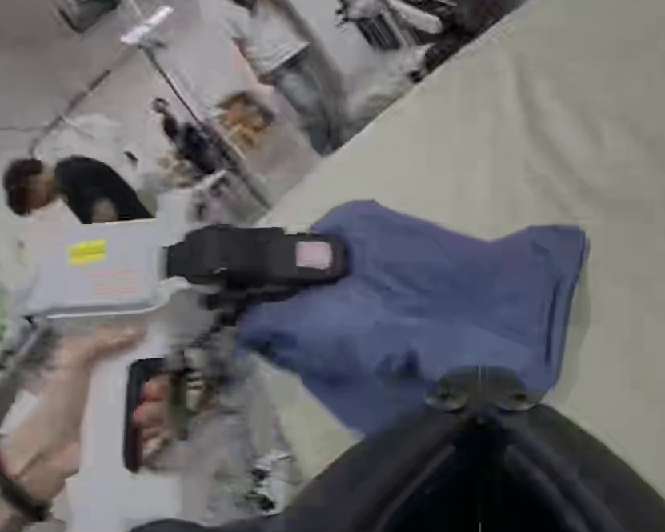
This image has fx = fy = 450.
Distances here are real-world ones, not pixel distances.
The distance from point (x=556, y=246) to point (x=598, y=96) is 23.9 centimetres.
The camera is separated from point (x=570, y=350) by 24.4 centimetres.
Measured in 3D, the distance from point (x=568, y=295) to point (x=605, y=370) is 6.2 centimetres.
